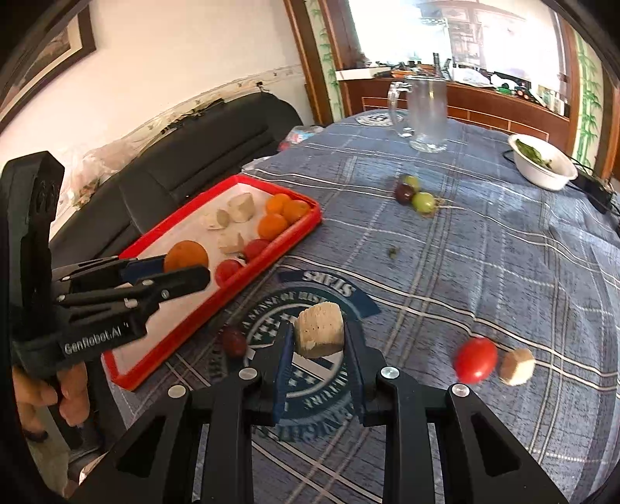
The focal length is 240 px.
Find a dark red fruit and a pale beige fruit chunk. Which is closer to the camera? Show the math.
Dark red fruit: at (403, 193), depth ~ 27.2 cm
Pale beige fruit chunk: at (319, 326), depth ~ 11.2 cm
Compare the depths: 11.2 < 27.2
Answer: pale beige fruit chunk
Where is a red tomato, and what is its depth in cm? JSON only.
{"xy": [476, 358], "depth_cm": 12.6}
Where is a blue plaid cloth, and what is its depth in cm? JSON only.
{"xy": [515, 263], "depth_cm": 18.6}
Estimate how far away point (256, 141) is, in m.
1.072
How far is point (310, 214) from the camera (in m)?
0.256
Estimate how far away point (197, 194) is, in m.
0.921
